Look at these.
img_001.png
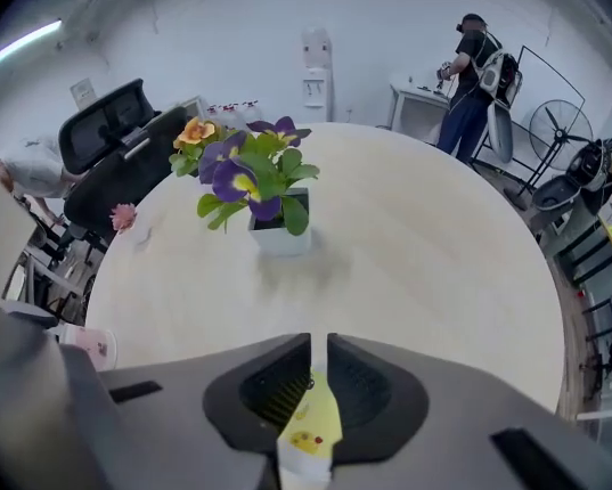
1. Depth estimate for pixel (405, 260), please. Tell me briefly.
Approximately 210 millimeters.
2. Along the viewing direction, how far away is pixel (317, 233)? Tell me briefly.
The camera is 250 millimeters from pixel (317, 233).
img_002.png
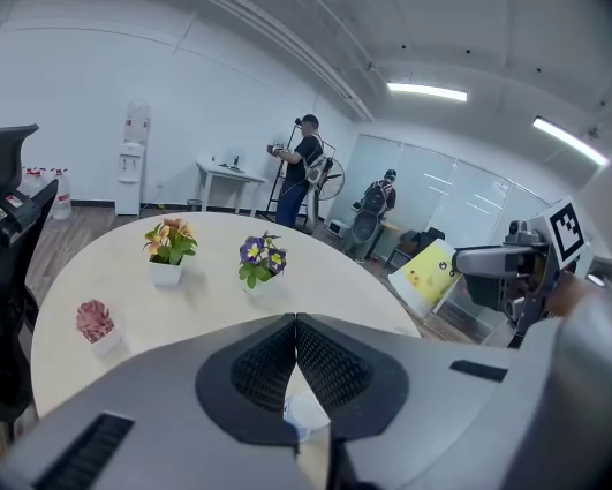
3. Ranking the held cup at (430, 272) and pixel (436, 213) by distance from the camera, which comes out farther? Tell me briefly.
Pixel (436, 213) is more distant.
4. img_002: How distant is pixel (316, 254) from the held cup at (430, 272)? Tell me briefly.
Just about 563 millimeters.
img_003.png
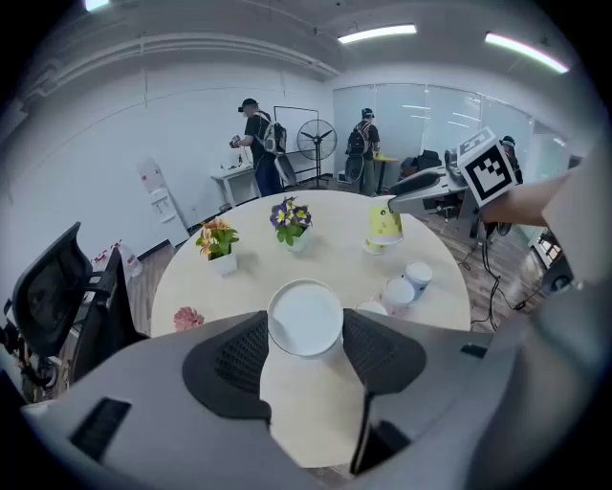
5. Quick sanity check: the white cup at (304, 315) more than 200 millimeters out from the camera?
No.
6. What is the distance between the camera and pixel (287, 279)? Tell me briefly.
Around 348 millimeters.
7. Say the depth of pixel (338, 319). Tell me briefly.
Roughly 87 millimeters.
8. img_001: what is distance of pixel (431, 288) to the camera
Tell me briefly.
Looks like 183 millimeters.
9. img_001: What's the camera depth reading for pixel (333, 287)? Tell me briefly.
201 millimeters or so.
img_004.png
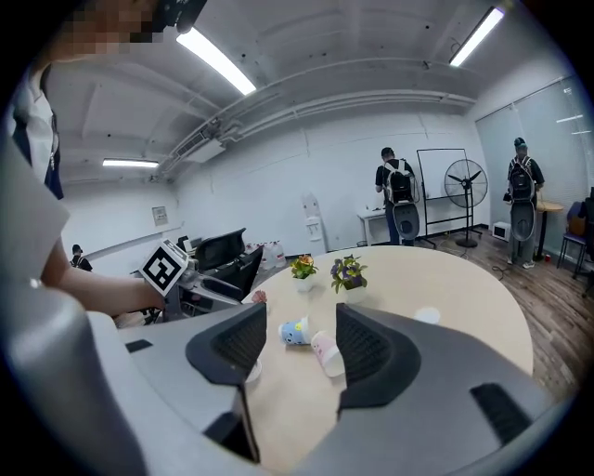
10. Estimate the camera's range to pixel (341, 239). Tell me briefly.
About 2711 millimeters from the camera.
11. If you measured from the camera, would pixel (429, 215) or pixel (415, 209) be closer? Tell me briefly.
Should be pixel (415, 209).
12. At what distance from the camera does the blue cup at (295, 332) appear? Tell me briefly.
The depth is 297 millimeters.
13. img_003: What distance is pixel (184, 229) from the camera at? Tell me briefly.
I'd say 1795 millimeters.
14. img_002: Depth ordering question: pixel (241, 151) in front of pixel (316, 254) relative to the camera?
No.
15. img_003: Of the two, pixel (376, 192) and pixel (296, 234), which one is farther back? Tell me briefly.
Pixel (376, 192) is the more distant one.
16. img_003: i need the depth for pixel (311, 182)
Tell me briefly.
I'd estimate 3403 millimeters.
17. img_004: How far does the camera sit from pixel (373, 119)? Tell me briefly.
Roughly 2073 millimeters.
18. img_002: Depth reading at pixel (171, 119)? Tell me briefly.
Looks like 1431 millimeters.
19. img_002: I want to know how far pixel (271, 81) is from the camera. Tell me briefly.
1967 millimeters.
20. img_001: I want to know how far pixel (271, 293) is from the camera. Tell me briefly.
206 millimeters, roughly.
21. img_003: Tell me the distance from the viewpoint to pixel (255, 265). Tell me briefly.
Around 391 millimeters.
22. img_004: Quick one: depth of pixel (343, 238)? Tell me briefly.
2695 millimeters.
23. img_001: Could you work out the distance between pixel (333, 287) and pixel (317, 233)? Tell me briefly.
approx 86 millimeters
